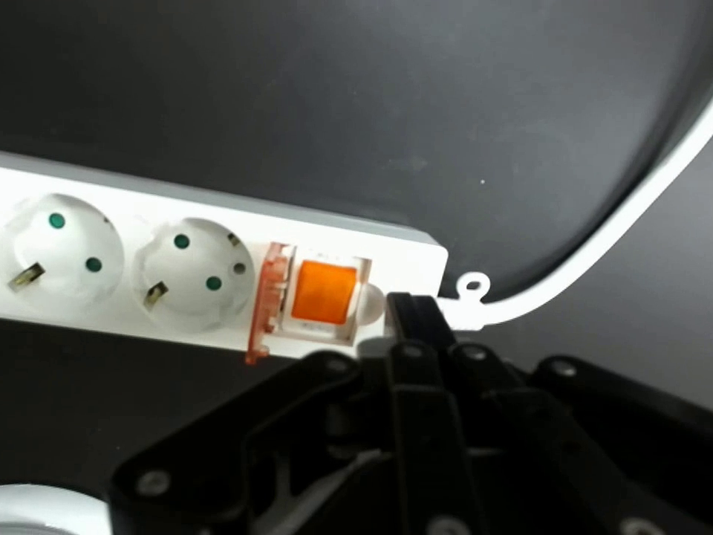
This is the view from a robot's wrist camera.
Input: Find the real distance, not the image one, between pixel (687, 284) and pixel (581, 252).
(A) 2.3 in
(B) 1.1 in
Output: A
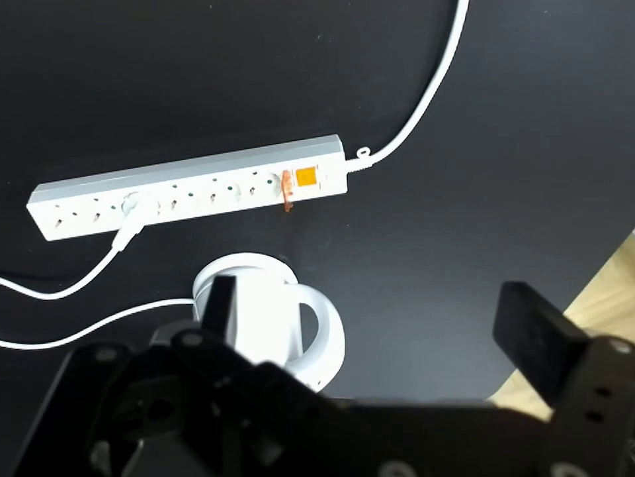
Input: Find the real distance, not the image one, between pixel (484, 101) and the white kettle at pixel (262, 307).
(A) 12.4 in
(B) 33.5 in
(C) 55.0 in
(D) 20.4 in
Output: A
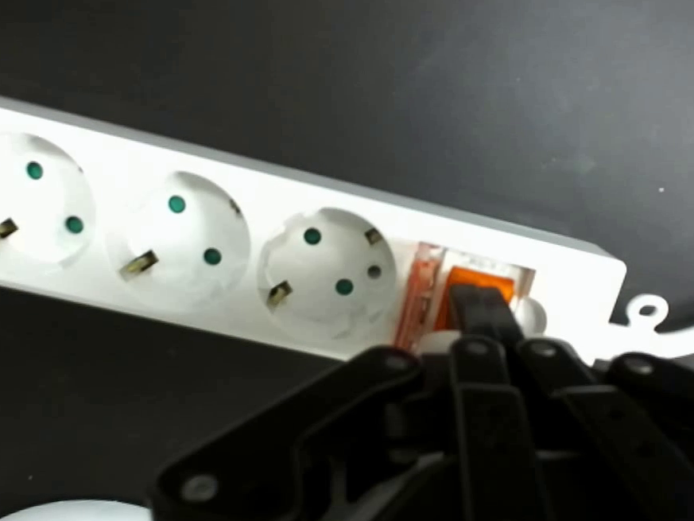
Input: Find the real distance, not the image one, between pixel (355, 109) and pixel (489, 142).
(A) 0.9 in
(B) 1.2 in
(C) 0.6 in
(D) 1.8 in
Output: D
